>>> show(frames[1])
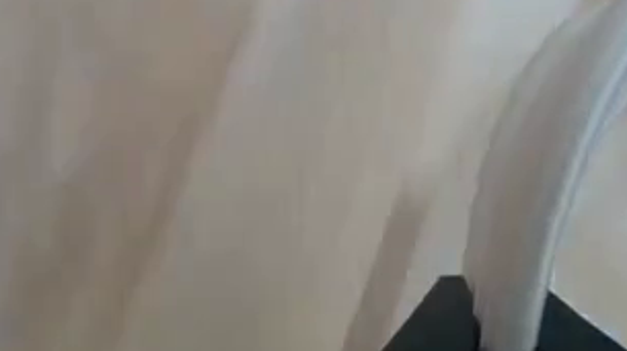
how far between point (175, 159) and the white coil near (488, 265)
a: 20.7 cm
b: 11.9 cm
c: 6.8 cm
c

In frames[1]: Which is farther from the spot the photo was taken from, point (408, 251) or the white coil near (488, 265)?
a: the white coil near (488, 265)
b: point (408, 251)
b

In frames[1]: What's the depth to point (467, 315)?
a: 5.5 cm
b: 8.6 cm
b

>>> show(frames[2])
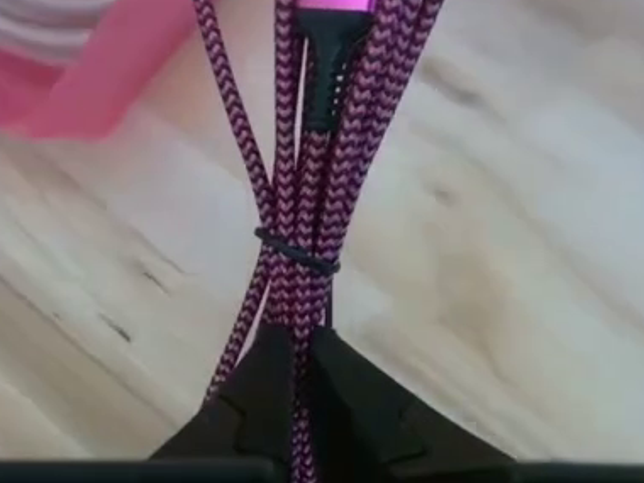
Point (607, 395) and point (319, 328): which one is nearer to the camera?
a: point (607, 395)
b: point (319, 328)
b

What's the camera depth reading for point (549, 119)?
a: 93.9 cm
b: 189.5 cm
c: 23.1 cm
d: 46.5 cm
c

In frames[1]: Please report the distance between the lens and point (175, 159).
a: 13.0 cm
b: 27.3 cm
a

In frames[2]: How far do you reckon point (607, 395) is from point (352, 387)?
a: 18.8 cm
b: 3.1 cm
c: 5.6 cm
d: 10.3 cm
a

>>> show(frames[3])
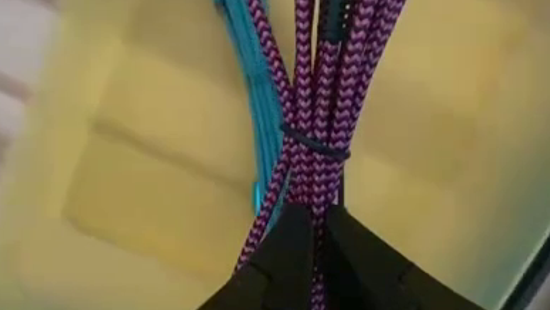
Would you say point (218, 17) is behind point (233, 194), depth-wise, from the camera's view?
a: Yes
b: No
b

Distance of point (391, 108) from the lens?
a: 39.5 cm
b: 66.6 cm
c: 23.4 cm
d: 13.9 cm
c

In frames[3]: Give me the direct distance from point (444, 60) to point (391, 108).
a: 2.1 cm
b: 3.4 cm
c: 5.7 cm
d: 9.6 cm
b

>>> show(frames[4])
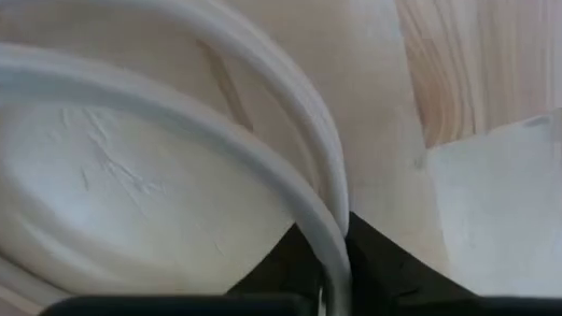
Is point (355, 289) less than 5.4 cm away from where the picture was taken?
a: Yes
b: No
b

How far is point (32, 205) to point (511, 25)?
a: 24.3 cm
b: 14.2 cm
b

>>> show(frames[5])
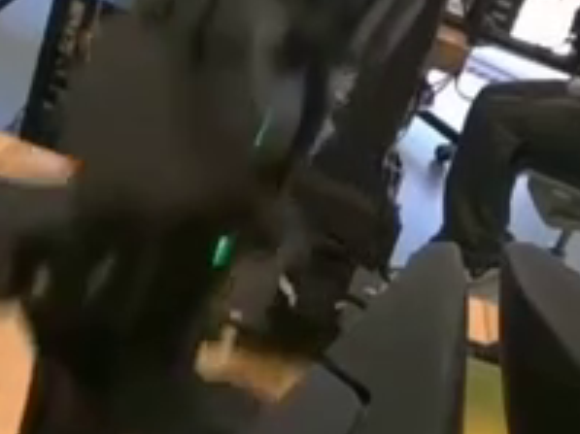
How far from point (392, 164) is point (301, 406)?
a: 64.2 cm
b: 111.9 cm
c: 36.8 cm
a

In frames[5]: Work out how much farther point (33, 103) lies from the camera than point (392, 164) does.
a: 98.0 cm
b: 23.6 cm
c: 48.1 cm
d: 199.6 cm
d

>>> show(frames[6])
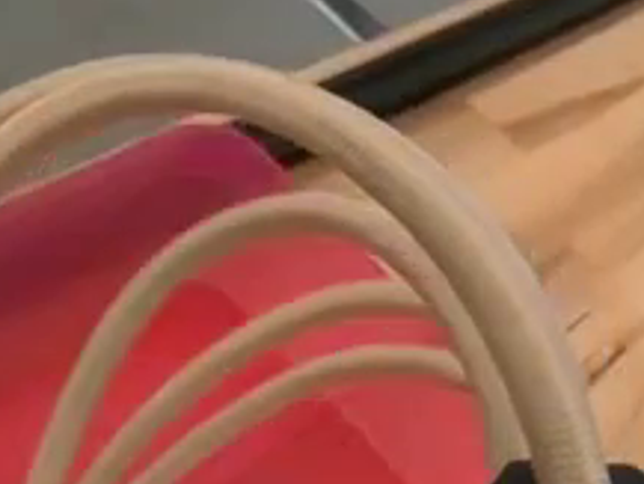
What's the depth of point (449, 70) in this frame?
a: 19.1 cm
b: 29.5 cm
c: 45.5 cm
c

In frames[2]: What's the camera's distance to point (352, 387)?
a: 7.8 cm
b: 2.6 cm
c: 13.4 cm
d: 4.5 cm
a

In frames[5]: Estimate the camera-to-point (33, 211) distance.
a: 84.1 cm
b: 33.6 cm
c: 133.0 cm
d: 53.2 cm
b

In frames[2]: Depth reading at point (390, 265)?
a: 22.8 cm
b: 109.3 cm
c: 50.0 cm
a

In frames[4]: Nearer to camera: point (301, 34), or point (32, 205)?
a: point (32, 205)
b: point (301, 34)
b

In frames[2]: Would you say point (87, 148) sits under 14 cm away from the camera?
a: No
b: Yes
a

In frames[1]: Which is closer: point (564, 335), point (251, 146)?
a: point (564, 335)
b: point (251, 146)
a

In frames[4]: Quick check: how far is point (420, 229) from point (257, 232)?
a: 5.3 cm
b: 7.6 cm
a

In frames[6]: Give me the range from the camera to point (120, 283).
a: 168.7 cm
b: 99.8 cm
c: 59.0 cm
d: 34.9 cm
d

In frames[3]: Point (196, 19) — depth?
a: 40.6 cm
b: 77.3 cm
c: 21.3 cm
c

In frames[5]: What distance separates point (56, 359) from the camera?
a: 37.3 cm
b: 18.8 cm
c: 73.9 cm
a

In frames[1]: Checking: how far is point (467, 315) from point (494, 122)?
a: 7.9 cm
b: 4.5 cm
a

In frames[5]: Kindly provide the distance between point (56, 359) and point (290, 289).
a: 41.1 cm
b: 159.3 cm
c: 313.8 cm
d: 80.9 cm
a

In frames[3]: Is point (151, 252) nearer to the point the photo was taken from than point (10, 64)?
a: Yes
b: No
b

